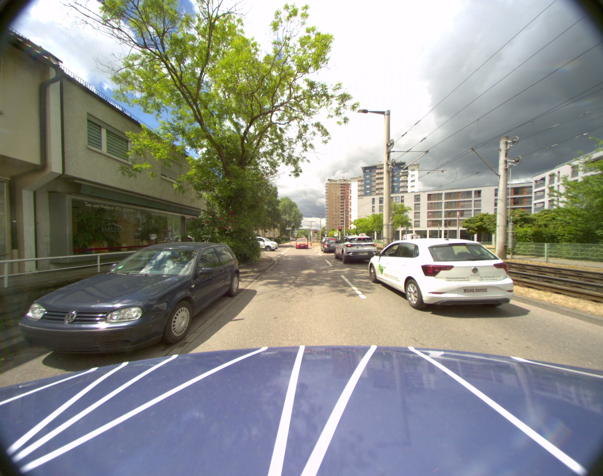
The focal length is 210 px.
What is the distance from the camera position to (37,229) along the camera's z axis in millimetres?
6775

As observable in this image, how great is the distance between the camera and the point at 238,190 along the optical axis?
9020mm

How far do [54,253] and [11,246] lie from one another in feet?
3.24

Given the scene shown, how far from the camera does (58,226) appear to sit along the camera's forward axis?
7002 millimetres

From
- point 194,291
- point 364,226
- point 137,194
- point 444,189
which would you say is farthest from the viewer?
point 444,189

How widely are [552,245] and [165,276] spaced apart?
20822mm

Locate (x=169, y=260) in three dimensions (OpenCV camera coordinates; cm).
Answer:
(-300, 45, 476)

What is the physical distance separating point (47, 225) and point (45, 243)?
22.9 inches

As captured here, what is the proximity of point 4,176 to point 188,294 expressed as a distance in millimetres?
7542

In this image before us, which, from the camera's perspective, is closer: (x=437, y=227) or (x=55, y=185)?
(x=55, y=185)

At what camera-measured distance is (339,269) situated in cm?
1106

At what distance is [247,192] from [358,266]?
6972 millimetres

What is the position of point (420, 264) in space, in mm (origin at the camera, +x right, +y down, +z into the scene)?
(2354, 491, 4246)

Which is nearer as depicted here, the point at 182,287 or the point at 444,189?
the point at 182,287

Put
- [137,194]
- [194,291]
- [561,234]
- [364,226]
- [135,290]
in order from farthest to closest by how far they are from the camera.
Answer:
[364,226] → [561,234] → [137,194] → [194,291] → [135,290]

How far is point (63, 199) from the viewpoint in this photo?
6.97 m

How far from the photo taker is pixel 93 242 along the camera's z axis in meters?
8.33

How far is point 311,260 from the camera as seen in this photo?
15471mm

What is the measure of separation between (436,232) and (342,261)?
7316 centimetres

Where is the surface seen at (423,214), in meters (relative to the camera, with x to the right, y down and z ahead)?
(38.98, -8.45, 68.36)

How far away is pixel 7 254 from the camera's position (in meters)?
6.01

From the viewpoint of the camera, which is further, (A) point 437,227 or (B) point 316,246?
(A) point 437,227

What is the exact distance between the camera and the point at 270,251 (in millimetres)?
23352
